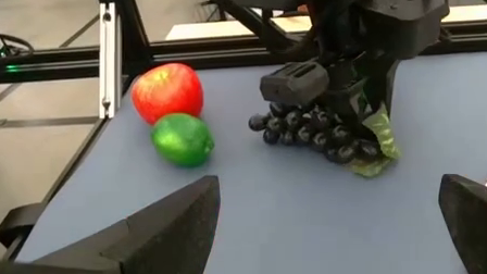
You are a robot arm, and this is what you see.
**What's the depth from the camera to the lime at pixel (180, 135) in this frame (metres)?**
0.328

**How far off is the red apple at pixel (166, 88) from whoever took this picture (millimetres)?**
364

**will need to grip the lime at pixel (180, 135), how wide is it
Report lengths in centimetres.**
6.0

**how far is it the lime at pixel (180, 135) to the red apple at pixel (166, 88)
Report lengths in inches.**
2.6

